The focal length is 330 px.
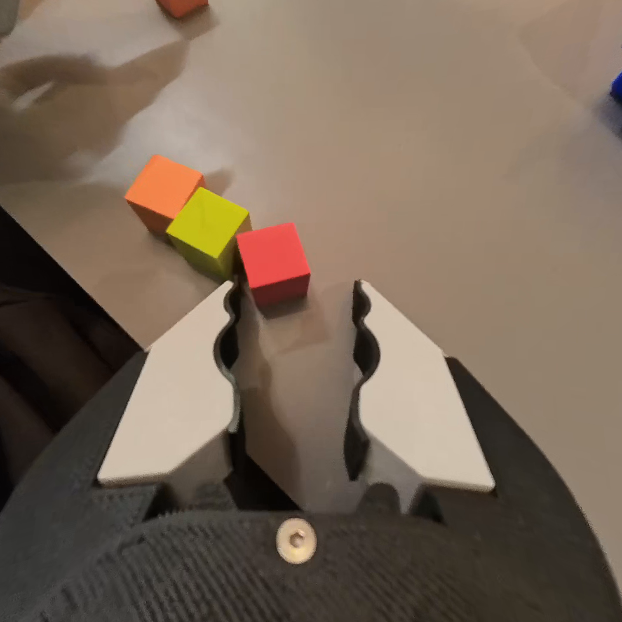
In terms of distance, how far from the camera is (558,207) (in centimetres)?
18.0

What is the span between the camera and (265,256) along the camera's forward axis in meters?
0.14

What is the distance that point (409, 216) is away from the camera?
0.17m

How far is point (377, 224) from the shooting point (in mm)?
171

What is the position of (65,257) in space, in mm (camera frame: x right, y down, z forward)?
(-119, -26, 156)

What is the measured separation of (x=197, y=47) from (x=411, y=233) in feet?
0.57

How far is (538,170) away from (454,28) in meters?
0.11

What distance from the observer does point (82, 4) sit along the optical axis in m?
0.20

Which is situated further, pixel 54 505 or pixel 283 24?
pixel 283 24

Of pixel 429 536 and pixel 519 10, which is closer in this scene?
pixel 429 536

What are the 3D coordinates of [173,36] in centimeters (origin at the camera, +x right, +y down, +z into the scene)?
(-8.5, -16.8, 20.0)

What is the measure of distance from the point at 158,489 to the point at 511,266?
0.18m

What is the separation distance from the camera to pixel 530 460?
0.07 metres

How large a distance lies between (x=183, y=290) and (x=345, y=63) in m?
0.17

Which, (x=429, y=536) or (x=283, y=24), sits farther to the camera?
(x=283, y=24)

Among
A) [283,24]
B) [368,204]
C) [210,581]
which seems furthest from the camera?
[283,24]

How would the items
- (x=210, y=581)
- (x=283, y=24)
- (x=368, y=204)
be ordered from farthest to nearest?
1. (x=283, y=24)
2. (x=368, y=204)
3. (x=210, y=581)

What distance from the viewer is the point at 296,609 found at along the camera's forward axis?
43mm

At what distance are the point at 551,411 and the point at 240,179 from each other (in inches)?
7.23

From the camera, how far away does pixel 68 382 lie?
0.578ft

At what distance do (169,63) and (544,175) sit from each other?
0.22 m

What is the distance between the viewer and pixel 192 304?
0.502ft

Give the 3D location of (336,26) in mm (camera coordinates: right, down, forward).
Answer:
(16, -179, 210)
